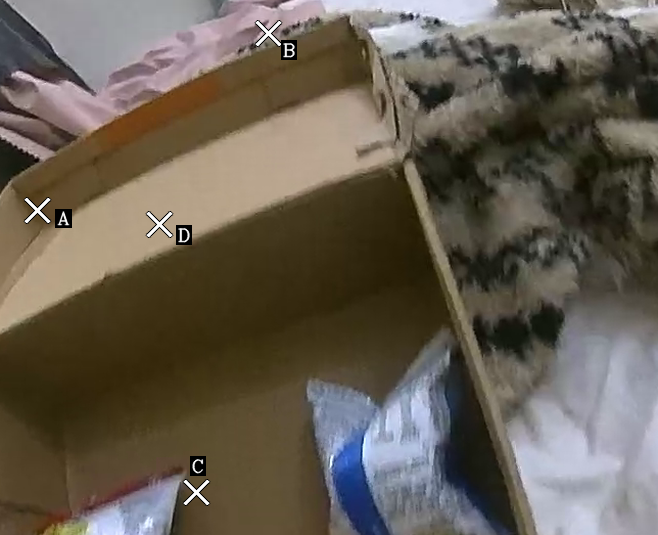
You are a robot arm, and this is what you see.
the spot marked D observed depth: 33.5 cm
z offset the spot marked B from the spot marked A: 53.4 cm
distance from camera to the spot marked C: 34.3 cm
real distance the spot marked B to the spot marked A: 64.7 cm
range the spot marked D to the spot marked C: 15.5 cm
